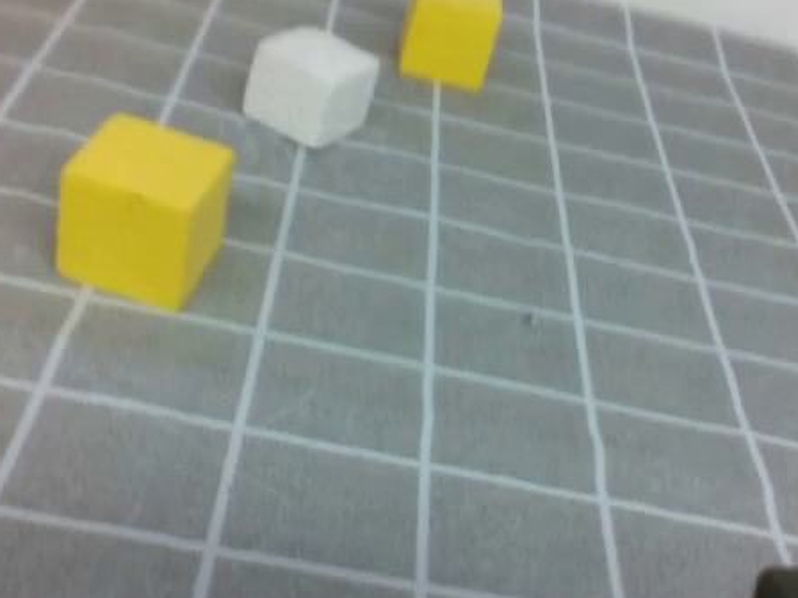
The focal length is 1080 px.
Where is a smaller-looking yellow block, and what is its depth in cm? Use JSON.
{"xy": [449, 27], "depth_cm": 45.0}
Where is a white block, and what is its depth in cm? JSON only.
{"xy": [309, 84], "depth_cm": 38.2}
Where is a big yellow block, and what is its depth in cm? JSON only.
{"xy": [146, 209], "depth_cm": 28.8}
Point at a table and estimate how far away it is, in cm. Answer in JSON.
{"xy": [545, 440], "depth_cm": 31.2}
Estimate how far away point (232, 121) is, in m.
0.400
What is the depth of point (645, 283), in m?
0.387
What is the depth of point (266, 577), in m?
0.252
